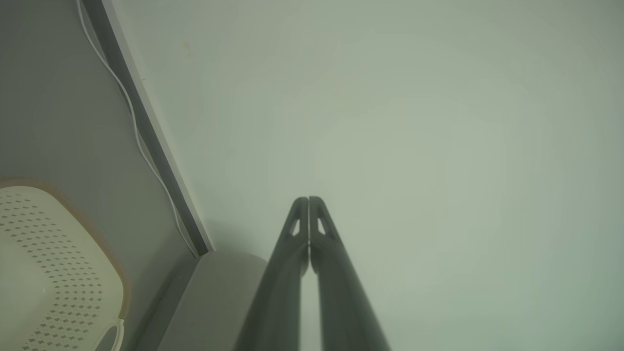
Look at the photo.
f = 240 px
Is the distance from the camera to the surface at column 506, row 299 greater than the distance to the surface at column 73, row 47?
yes
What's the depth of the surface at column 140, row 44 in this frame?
53.9 cm
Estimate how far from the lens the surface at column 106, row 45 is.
52.8 cm
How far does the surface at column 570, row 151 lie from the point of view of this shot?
61.5 cm
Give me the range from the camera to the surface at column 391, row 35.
51.0 cm
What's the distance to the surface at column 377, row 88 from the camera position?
57.3 cm
